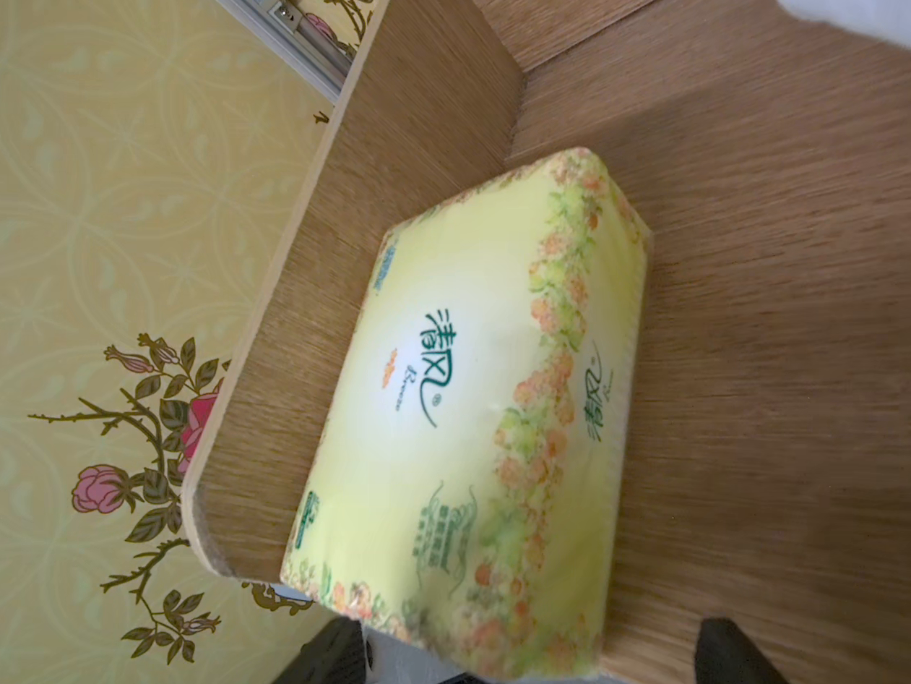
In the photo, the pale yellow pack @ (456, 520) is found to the left of the gripper.
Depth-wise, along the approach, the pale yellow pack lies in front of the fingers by twenty millimetres.
